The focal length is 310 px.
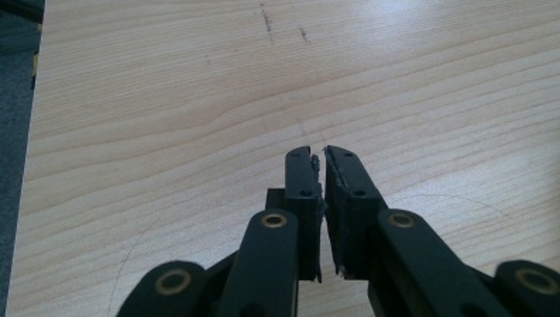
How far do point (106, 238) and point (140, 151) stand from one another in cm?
4.7

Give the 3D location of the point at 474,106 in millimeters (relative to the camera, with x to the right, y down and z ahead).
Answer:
(108, -29, 166)

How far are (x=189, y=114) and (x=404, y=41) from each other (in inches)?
5.50

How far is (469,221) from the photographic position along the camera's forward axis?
0.452ft

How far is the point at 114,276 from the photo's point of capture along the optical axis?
0.446 ft

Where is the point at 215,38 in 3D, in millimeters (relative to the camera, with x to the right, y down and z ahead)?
(-42, -79, 200)

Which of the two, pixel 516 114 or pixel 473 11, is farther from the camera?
pixel 473 11

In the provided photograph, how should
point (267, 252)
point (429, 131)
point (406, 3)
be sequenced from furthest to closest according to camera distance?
point (406, 3) > point (429, 131) > point (267, 252)

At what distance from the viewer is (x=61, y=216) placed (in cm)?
15.0

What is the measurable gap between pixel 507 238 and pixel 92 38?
26.5cm

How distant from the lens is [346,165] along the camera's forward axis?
0.09 m

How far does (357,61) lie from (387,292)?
5.86 inches

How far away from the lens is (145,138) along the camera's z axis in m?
0.17

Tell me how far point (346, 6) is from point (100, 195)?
19.1 cm

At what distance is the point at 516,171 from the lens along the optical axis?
14.8 centimetres

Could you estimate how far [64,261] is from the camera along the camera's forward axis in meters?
0.14

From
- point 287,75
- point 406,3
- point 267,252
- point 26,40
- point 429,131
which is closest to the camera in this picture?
point 267,252

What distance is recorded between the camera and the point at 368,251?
0.08 metres

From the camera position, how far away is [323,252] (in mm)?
121

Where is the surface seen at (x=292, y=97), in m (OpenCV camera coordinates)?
(0.007, -0.035, 0.175)

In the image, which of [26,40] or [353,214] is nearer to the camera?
[353,214]

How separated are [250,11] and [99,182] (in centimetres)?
14.4
